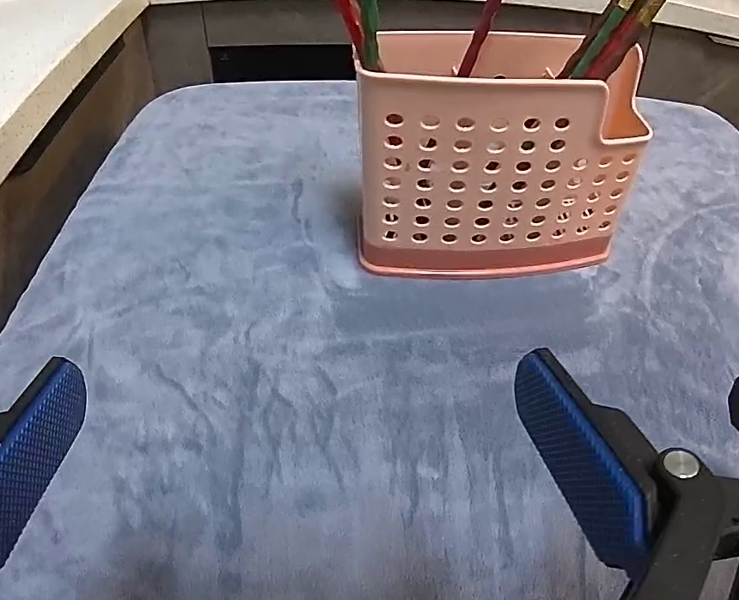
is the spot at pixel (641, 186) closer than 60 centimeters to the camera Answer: yes
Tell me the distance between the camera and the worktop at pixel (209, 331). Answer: ~31.6 centimeters
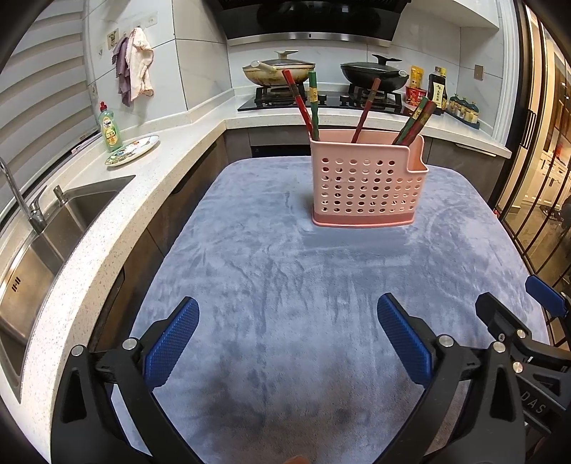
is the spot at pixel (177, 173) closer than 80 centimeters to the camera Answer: yes
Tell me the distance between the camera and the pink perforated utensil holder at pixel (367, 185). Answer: ~29.6 centimeters
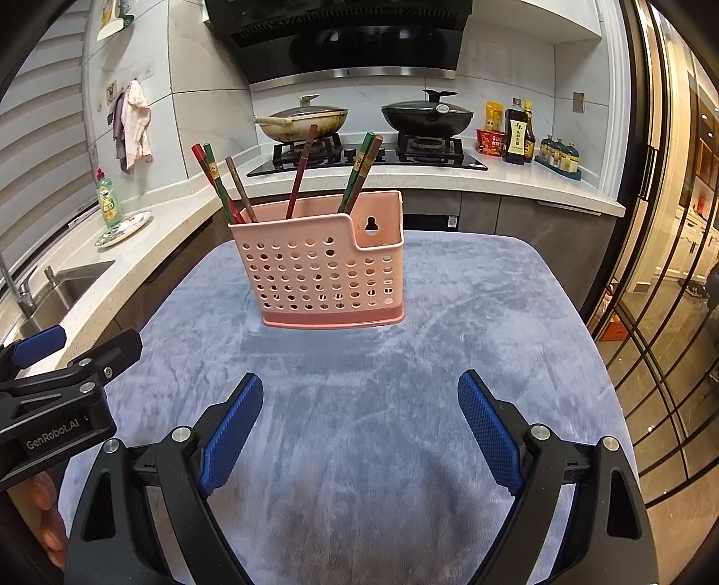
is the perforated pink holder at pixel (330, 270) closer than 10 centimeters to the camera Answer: no
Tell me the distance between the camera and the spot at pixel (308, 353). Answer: ~31.1 centimeters
